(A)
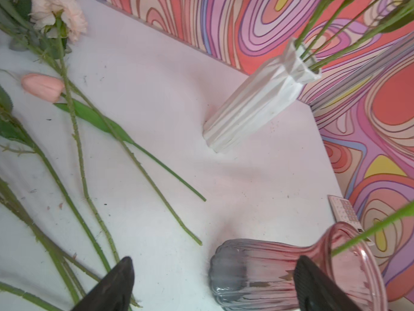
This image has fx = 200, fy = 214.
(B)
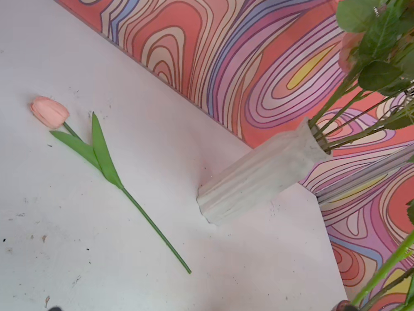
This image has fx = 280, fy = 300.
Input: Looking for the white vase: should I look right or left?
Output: right
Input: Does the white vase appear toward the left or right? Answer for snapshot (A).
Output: right
